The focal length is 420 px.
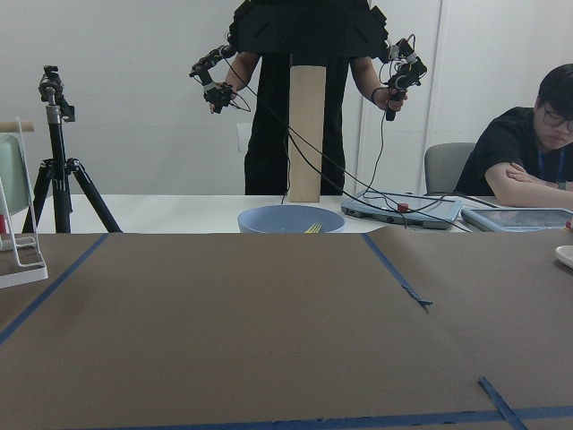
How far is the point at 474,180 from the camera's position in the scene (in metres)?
1.457

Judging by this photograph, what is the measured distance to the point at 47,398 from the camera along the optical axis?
29.6 cm

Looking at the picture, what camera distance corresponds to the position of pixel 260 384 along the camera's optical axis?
1.039ft

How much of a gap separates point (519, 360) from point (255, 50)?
99.7 centimetres

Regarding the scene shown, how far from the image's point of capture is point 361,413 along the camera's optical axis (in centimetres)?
29.1

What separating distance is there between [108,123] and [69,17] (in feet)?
1.827

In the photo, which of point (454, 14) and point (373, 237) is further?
point (454, 14)

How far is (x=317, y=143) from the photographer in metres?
1.208

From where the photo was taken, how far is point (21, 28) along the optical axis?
2.138 m

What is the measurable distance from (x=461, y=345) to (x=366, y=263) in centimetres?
18.9

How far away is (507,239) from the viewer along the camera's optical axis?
661mm

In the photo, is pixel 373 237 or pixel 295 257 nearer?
pixel 295 257

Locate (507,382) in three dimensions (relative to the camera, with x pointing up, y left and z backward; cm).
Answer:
(-13.0, -17.3, -32.6)

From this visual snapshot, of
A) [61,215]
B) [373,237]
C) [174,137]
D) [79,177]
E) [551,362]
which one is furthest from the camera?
[174,137]

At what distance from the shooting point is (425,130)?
2568 mm

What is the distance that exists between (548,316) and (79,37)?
2459mm

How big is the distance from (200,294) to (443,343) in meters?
0.251

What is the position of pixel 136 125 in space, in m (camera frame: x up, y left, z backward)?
(0.516, 0.849, -2.349)

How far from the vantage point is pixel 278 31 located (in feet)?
3.653

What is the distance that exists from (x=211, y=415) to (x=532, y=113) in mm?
1462

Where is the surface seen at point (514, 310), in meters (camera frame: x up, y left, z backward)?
(-0.098, -0.240, -0.438)

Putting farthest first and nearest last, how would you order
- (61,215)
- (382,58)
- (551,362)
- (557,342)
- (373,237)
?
(382,58) → (61,215) → (373,237) → (557,342) → (551,362)

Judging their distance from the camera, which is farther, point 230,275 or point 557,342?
point 230,275
